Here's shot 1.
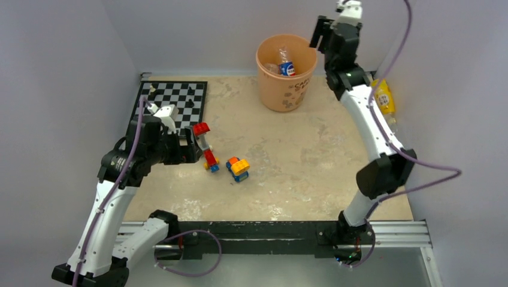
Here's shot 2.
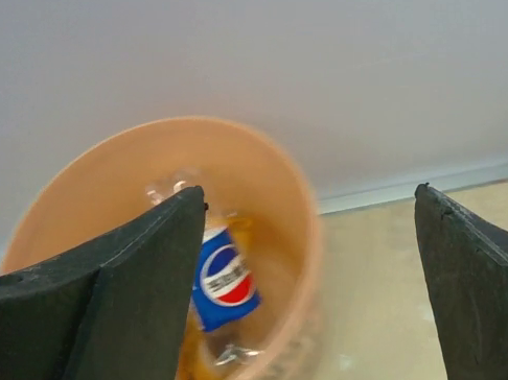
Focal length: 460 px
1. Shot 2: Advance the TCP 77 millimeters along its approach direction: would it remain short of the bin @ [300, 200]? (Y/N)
Y
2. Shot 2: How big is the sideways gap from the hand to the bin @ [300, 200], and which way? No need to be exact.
My estimate is 7 millimeters left.
